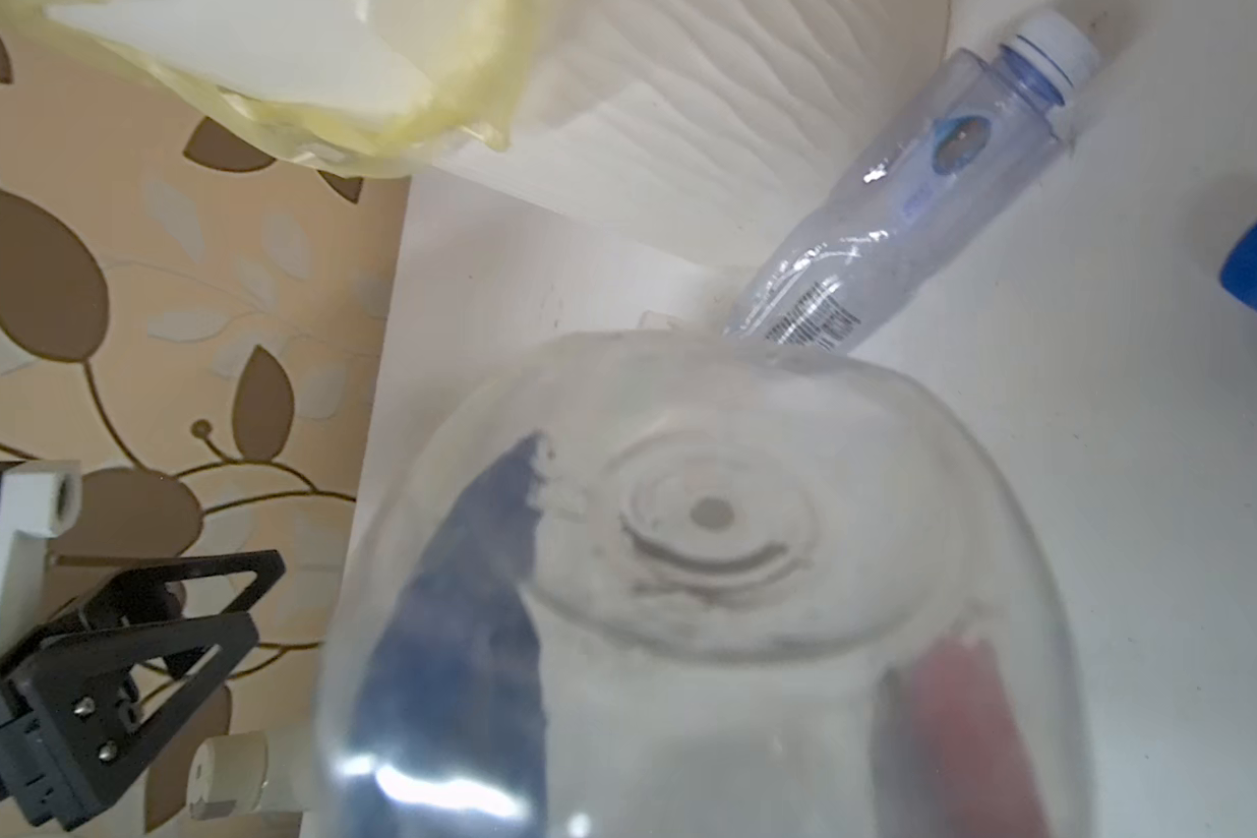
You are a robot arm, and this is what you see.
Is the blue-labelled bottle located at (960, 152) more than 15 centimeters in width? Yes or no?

no

